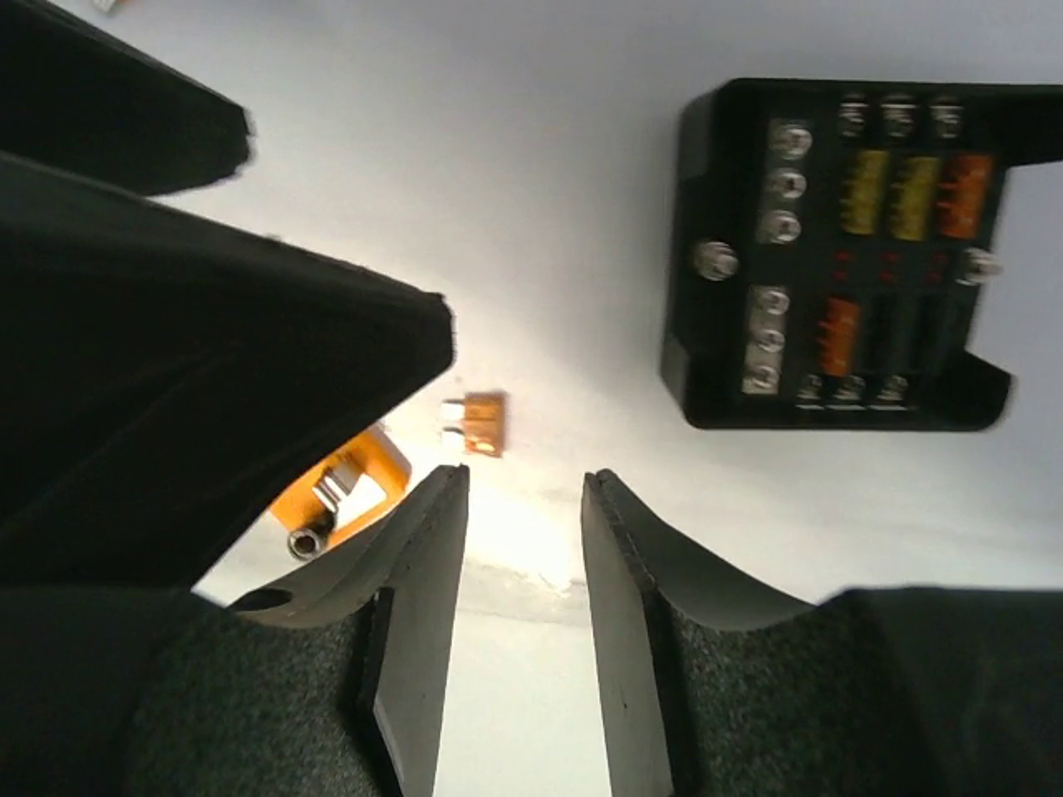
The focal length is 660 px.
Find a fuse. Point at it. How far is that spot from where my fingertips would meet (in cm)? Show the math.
Where the fingertips would meet: pixel (511, 481), depth ≈ 14.9 cm
Fuse: pixel (917, 178), depth ≈ 15.4 cm
Ahead = object depth − fingertip depth = 15.4 − 14.9 = 0.5 cm
Right of the fingertips ≈ 9.7 cm
Down from the fingertips ≈ -7.1 cm
Distance = √(ahead² + right² + down²) = √(0.5² + 9.7² + (-7.1)²) = 12.0 cm
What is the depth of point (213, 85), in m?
0.176
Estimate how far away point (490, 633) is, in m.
0.234
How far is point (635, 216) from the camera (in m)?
0.187
